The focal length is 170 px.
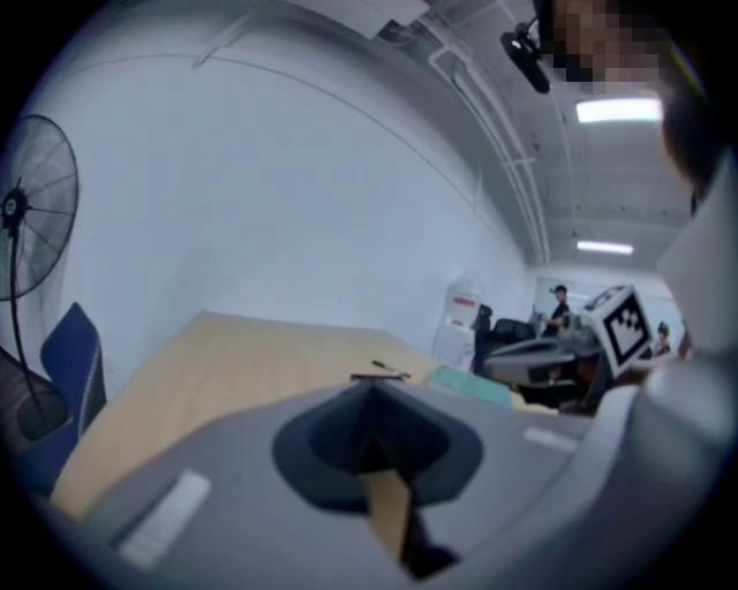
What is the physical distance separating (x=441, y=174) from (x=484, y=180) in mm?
1014

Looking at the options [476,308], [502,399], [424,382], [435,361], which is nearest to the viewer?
[502,399]

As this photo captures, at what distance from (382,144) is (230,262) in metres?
1.11

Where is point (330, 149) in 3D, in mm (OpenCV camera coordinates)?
(-213, -779, 759)

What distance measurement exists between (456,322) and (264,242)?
1485 mm

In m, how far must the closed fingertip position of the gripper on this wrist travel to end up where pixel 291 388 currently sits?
0.32

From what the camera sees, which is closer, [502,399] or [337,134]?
[502,399]

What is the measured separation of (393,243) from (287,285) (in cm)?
68.1

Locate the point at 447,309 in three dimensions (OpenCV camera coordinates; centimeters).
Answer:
(69.4, 13.6, 147.1)

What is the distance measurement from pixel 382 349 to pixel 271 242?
687mm

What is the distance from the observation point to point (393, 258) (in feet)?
3.60

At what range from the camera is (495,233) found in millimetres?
1941

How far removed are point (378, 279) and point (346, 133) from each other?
0.91 metres

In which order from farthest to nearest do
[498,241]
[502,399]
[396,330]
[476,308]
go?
[498,241] > [476,308] > [396,330] > [502,399]

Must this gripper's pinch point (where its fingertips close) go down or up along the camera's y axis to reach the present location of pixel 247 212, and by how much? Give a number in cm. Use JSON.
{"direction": "up", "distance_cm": 41.1}

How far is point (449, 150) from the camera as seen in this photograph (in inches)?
50.72

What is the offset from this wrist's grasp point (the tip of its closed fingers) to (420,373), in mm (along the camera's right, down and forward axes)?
(162, 218, 438)

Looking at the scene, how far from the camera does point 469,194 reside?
1533 millimetres

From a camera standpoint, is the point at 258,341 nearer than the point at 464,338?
Yes

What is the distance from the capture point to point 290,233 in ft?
2.44

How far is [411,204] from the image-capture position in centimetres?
110.9

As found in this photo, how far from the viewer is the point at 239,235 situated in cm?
62.5

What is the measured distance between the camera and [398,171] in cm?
101.3

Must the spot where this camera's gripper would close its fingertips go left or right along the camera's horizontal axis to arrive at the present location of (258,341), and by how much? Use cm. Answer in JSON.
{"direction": "left", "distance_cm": 37.2}

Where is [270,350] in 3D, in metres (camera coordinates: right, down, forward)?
(-0.300, 0.171, 0.468)

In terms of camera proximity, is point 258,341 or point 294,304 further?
point 294,304

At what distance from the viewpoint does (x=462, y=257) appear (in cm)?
156.3
